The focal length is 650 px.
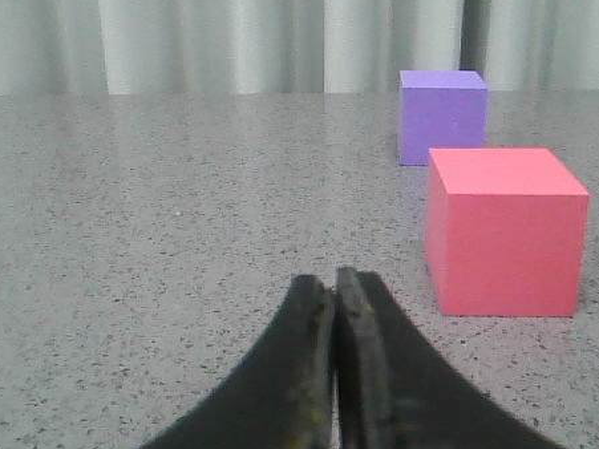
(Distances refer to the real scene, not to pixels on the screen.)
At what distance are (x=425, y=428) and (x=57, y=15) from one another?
731mm

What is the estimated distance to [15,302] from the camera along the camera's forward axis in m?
0.321

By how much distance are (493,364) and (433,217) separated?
0.264 feet

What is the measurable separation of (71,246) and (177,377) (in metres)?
0.142

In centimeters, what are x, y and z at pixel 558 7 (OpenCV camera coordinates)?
(28.4, -23.8, 68.9)

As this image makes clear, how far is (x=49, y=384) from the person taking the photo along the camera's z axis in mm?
265

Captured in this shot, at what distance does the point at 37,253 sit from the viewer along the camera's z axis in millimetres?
368

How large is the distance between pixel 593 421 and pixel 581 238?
0.257 feet

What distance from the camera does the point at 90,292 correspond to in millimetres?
326

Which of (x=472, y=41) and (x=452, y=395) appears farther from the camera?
(x=472, y=41)

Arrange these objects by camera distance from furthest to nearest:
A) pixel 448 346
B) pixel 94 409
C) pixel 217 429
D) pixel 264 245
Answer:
pixel 264 245, pixel 448 346, pixel 94 409, pixel 217 429

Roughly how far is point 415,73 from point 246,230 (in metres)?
0.203

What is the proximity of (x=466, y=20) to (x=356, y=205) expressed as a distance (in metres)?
0.375

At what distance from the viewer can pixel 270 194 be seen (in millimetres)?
435

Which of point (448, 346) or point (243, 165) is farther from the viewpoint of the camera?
point (243, 165)

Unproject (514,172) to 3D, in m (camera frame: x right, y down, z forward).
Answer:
(0.099, -0.024, 0.294)

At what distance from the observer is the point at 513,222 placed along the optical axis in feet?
0.908

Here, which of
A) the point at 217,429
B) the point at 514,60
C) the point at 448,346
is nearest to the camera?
the point at 217,429

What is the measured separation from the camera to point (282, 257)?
355mm

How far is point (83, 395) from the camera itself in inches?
10.19

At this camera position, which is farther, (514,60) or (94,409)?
(514,60)

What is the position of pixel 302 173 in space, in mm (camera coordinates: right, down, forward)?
(2, -37, 469)

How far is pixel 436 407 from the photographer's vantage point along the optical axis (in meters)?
0.075
